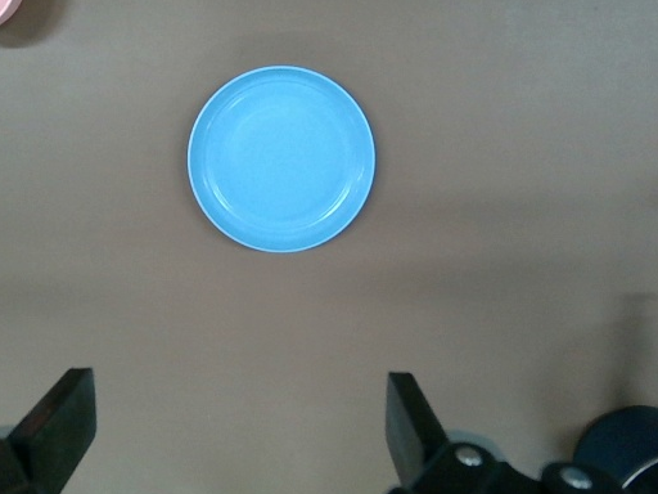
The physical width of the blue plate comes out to 20.0 cm.
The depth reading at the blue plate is 54.3 cm.
